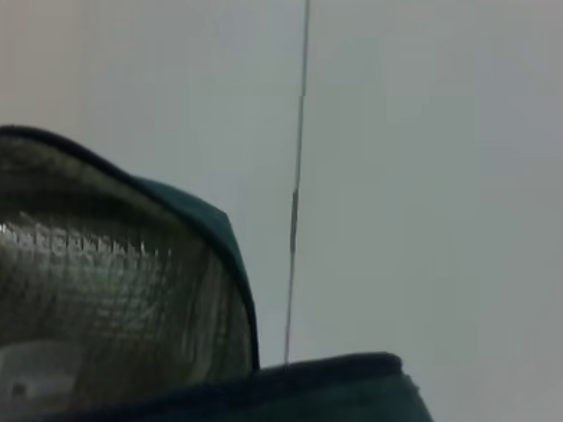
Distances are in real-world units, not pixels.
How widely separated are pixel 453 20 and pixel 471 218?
9.2cm

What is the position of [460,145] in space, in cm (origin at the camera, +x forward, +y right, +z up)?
(40.9, 8.4, 3.1)

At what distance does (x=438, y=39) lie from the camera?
41.7cm

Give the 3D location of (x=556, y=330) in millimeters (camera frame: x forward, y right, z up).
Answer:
(374, 119, -52)

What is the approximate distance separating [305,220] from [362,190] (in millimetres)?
53

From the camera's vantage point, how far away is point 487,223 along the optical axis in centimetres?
39.9

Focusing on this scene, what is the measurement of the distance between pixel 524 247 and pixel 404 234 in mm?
75

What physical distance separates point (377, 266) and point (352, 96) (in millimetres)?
92

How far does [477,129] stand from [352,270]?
4.57 inches

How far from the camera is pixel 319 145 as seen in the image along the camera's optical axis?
0.50 metres

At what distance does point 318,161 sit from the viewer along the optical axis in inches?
19.58

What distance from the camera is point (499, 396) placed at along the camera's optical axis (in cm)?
40.2

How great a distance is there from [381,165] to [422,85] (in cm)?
4.9

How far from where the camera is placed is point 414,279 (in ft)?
1.44

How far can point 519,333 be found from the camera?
38.9 cm

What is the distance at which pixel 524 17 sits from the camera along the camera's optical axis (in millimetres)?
375

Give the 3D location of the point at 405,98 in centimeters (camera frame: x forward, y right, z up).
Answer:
(43.7, 6.2, 5.6)

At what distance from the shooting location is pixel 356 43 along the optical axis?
1.526ft
